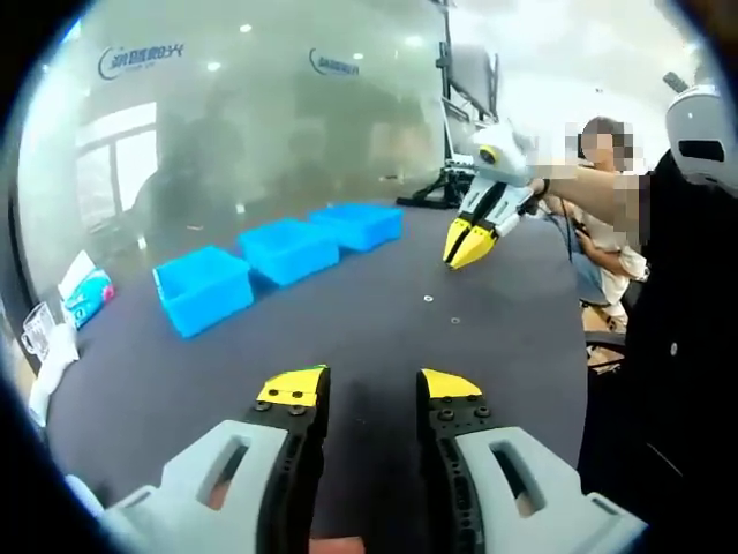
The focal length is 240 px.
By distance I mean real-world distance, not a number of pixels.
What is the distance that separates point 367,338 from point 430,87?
1364 mm

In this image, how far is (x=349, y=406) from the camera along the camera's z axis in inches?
6.04

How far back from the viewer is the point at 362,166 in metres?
0.842

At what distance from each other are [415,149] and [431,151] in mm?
179

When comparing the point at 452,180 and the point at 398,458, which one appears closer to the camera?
the point at 398,458

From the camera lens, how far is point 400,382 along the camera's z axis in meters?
0.173

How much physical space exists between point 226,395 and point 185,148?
534 millimetres

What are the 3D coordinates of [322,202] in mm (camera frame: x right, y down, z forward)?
(-174, -210, 750)

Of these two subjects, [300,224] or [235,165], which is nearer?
[300,224]

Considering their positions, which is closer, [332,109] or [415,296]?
[415,296]

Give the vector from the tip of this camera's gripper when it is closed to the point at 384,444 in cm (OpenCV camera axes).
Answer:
(0.7, 6.0, 0.0)

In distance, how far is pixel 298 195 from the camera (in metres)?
0.674

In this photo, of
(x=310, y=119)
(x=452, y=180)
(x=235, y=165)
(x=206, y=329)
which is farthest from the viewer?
(x=452, y=180)

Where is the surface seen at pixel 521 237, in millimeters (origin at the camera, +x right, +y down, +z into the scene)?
(331, -71, 488)

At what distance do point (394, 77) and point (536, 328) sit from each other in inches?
42.61

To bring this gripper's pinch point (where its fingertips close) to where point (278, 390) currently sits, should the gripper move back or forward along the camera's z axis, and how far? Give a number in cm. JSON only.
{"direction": "back", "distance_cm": 4.7}

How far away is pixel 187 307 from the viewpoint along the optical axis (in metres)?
0.201

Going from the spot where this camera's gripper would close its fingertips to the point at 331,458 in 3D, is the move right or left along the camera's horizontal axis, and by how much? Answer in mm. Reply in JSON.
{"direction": "left", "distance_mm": 25}

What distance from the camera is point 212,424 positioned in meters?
0.123

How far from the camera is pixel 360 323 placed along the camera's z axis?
245 mm

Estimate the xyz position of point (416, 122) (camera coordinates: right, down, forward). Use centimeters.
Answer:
(19.3, -70.3, 102.8)

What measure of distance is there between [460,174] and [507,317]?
0.626 m

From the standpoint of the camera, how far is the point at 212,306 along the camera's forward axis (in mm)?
229

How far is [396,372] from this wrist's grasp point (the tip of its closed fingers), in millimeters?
70

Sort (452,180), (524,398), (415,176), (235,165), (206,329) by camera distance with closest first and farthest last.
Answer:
(524,398), (206,329), (235,165), (452,180), (415,176)

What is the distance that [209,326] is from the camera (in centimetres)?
23.1

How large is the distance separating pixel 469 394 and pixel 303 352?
0.165 metres
